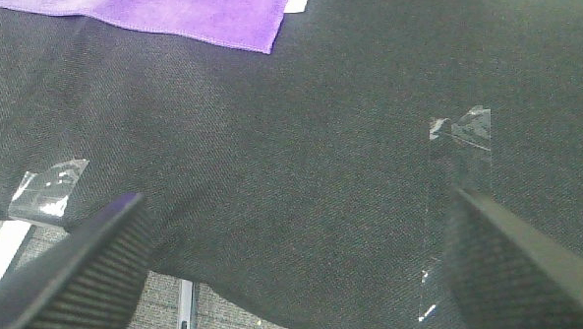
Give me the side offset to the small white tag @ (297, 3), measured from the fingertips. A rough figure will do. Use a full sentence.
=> Relative to the jaws, the side-to-side position of the small white tag @ (297, 3) is 1 centimeter to the right.
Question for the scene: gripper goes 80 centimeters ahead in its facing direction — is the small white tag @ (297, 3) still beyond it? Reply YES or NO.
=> NO
